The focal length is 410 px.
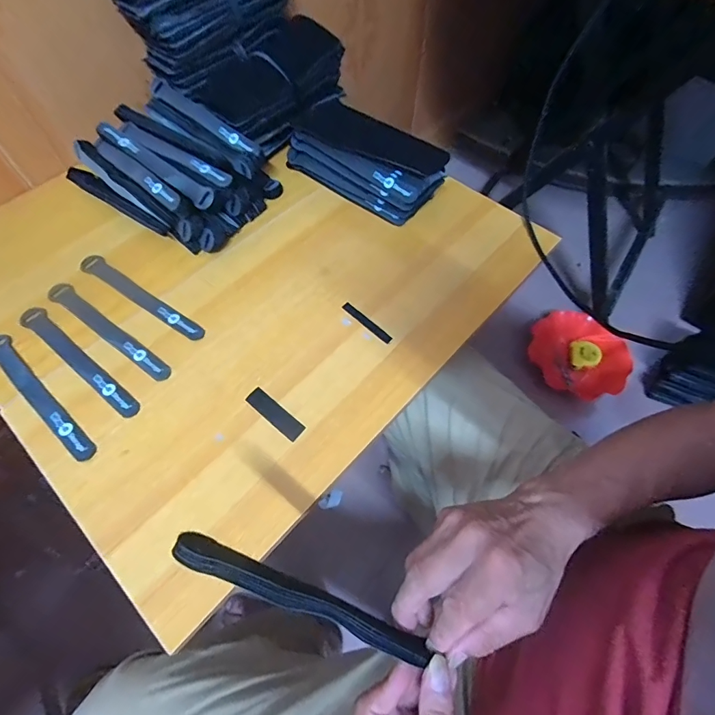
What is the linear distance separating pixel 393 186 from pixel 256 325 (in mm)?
241

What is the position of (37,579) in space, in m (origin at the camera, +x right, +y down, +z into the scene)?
(-0.644, 0.447, 0.833)

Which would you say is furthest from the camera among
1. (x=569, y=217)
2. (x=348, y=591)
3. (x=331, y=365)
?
(x=569, y=217)

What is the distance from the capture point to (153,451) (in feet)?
1.330

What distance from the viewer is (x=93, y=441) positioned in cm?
40.7

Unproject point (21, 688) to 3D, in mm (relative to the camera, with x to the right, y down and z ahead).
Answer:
(-593, 584, 730)

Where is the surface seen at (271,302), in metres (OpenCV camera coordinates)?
(-0.101, -0.065, 0.487)

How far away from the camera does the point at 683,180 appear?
1246 mm

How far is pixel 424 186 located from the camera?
501 mm

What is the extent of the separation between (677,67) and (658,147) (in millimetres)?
697

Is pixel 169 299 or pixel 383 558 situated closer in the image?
pixel 169 299

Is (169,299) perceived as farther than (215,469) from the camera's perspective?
Yes

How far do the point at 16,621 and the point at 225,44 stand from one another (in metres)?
1.055

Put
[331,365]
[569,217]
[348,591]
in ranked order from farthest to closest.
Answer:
1. [569,217]
2. [348,591]
3. [331,365]

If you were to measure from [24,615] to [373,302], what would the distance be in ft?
3.006

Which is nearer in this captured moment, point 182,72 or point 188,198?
point 188,198

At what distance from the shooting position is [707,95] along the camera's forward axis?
98.5cm

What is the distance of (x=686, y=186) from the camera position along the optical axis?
123.2 cm

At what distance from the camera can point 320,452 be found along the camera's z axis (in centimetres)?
40.1

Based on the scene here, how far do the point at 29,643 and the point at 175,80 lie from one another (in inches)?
39.60

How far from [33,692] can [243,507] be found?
0.751 meters

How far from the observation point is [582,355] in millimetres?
994

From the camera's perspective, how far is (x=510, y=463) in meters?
0.456
